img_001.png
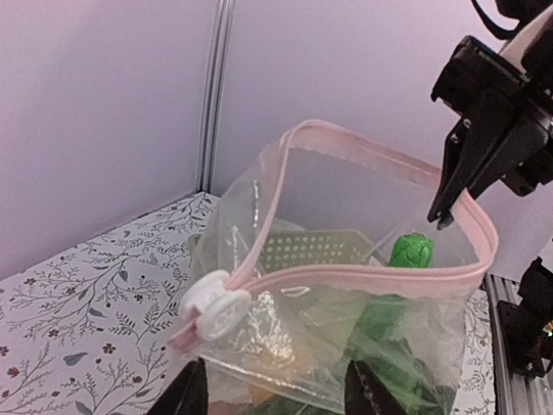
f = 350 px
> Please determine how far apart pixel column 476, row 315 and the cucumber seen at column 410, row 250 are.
0.449 m
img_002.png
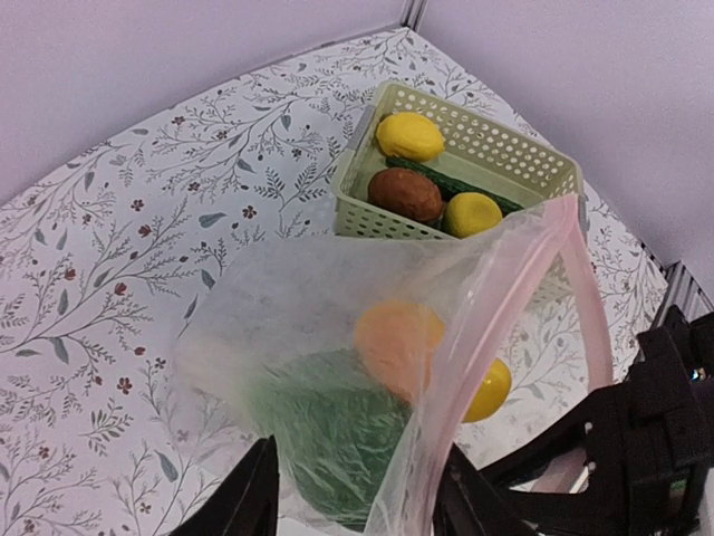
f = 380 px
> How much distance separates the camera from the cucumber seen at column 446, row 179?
0.461 m
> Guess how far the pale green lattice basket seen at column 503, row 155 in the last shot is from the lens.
0.488 m
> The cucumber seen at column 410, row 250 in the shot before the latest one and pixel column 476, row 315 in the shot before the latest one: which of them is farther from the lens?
pixel column 476, row 315 in the shot before the latest one
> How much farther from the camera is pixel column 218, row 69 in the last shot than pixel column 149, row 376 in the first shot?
0.160 m
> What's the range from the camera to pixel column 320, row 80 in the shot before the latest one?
0.714 m
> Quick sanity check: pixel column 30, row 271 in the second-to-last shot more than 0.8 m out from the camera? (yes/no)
no
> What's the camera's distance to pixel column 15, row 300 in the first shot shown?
0.393 m
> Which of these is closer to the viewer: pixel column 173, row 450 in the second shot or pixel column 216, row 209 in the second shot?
pixel column 173, row 450 in the second shot
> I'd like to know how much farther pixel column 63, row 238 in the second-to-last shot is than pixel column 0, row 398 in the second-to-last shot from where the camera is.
0.285 m
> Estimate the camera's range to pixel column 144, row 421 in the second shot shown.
0.310 m
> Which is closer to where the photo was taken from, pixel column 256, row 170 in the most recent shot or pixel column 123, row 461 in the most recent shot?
pixel column 123, row 461 in the most recent shot
